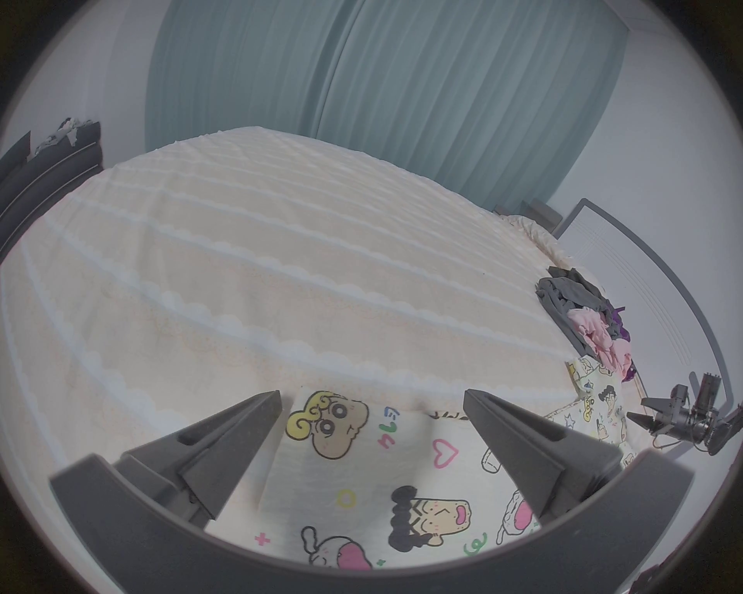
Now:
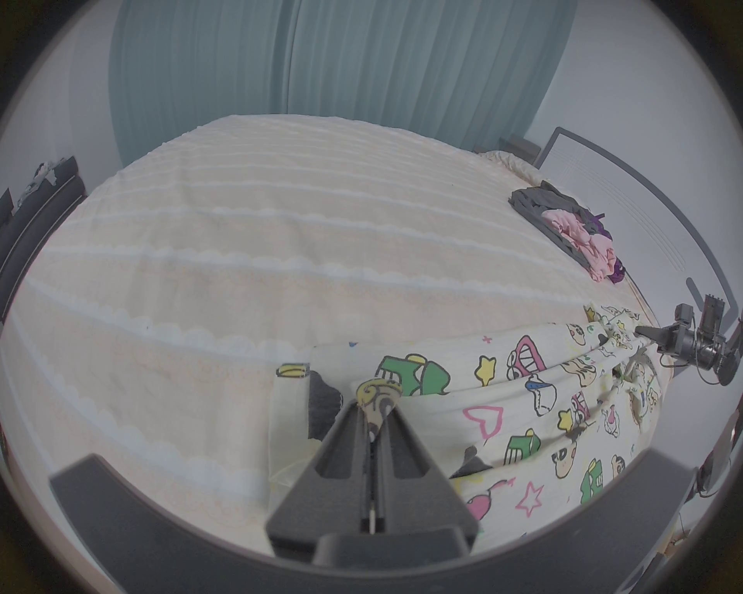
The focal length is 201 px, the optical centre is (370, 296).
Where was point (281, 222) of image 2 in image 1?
[243, 355]
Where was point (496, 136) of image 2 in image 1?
[519, 198]
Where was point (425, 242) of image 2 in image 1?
[449, 405]
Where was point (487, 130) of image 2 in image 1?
[512, 191]
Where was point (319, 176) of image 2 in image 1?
[321, 250]
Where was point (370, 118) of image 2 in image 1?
[398, 160]
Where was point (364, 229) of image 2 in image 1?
[367, 384]
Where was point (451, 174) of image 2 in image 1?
[480, 253]
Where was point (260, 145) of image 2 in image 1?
[266, 177]
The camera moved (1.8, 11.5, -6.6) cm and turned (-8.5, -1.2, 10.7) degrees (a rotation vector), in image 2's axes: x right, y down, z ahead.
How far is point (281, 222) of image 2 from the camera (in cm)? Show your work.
In image 1: (243, 355)
Lens distortion: too large to triangulate
Depth ≈ 19.4 cm
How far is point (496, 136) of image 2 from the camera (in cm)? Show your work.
In image 1: (519, 198)
Lens distortion: too large to triangulate
Depth ≈ 115.0 cm
